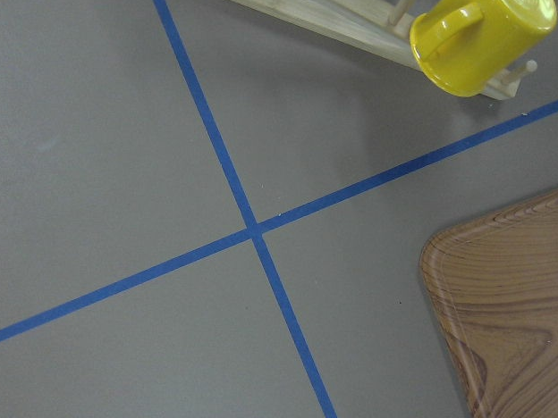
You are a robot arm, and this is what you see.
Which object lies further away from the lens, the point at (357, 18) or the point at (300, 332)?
The point at (300, 332)
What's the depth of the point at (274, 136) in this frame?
37.2 centimeters
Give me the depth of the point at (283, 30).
37.1 centimeters
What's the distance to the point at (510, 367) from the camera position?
35.9 centimeters
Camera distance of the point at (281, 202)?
37.2 centimeters
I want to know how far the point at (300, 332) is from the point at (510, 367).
18.4 centimeters
